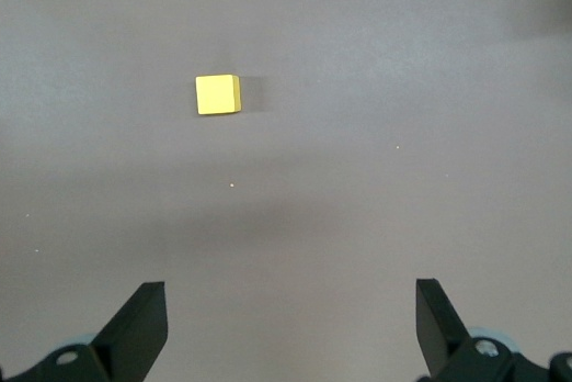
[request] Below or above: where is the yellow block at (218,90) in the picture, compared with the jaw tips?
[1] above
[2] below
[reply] [1] above
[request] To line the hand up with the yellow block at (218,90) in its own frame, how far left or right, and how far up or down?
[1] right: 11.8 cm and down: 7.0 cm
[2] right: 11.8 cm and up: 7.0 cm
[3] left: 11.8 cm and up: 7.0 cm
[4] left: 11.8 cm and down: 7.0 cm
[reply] [3] left: 11.8 cm and up: 7.0 cm
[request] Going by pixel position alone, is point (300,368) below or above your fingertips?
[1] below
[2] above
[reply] [1] below
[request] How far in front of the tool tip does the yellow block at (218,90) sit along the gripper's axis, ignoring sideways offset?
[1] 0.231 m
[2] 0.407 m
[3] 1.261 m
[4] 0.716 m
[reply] [2] 0.407 m
